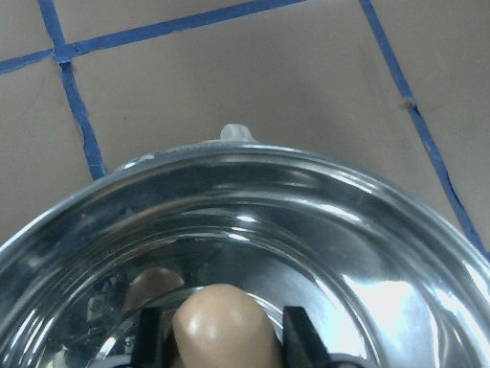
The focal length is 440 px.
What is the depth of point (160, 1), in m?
0.323
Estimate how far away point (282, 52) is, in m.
0.332
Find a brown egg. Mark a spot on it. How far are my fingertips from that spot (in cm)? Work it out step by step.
Where the fingertips would meet: pixel (221, 334), depth ≈ 16.0 cm
Brown egg: pixel (228, 361), depth ≈ 13.7 cm
Ahead = object depth − fingertip depth = 13.7 − 16.0 = -2.3 cm
Right of the fingertips ≈ 0.0 cm
Down from the fingertips ≈ 0.0 cm
Straight-line distance = √(ahead² + right² + down²) = √((-2.3)² + 0.0² + 0.0²) = 2.3 cm
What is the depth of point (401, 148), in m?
0.332
